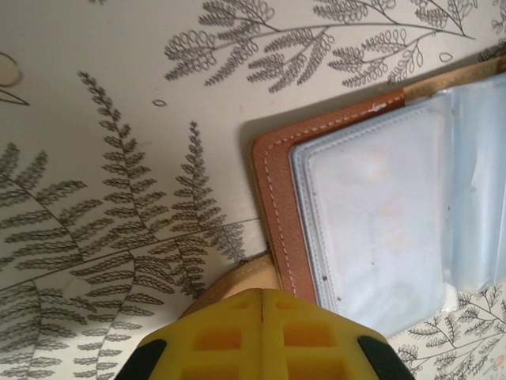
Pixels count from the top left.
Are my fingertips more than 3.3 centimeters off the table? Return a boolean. false
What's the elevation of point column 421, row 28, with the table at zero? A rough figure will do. 0 centimeters
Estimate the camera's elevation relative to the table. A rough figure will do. 9 centimeters
